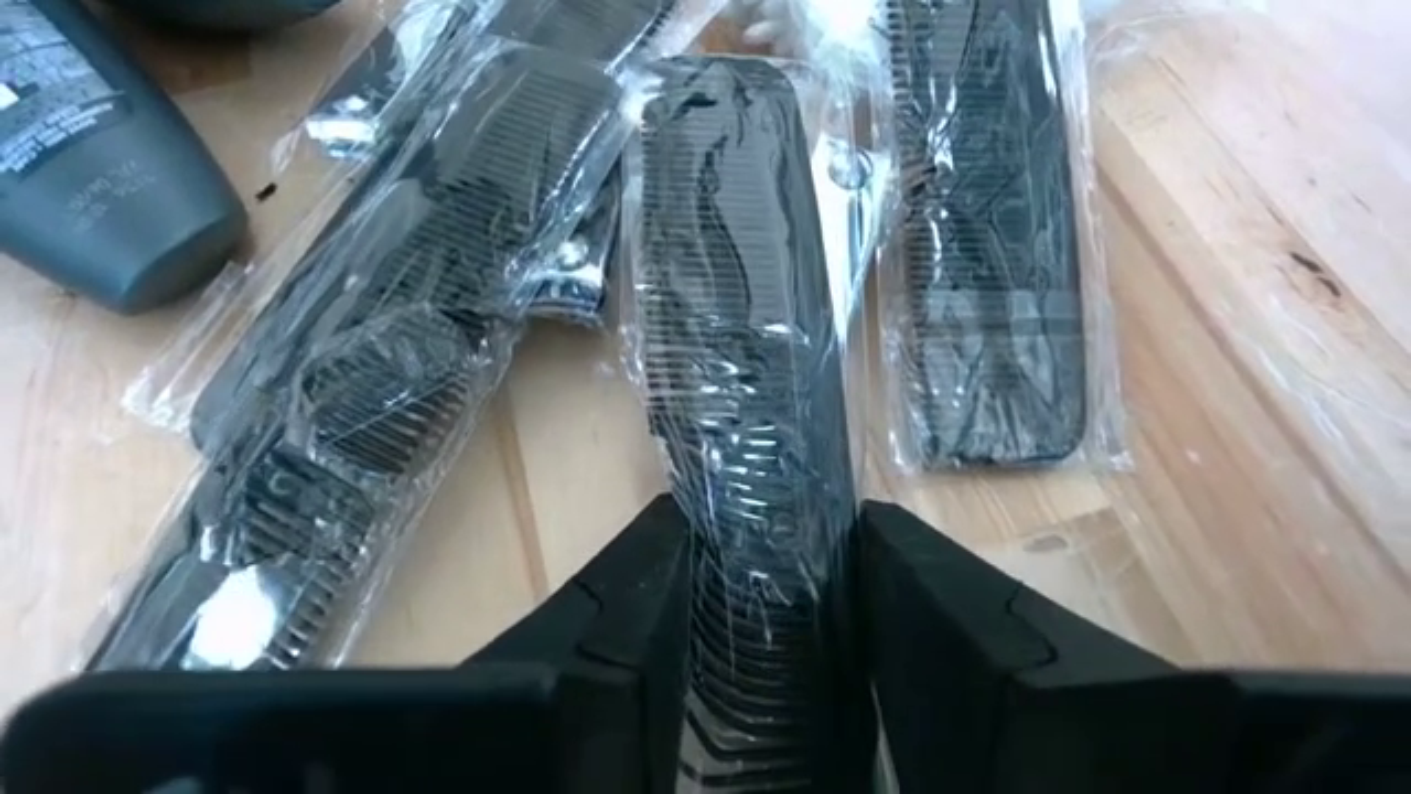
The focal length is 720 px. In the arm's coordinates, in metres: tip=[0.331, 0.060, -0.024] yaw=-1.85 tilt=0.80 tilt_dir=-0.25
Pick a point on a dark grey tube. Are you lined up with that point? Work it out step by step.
Dark grey tube: pixel (100, 179)
Spot straight below the gripper: (774, 522)
Offset right in the picture: about -0.114 m
Offset up in the picture: about 0.056 m
Picture right, in the arm's axes = (cos(yaw), sin(yaw)) = (cos(-1.85), sin(-1.85)) = (-0.276, -0.961)
Picture up, in the arm's axes = (-sin(yaw), cos(yaw)) = (0.961, -0.276)
Move = offset right * picture right + offset up * picture up = -0.114 * (-0.276, -0.961) + 0.056 * (0.961, -0.276) = (0.085, 0.094) m
Target = tip + move = (0.331, 0.060) + (0.085, 0.094) = (0.416, 0.154) m
Distance to move = sqrt(0.085^2 + 0.094^2) = 0.127 m
Lined up (within 0.02 m)? 0.127 >= 0.02, so no
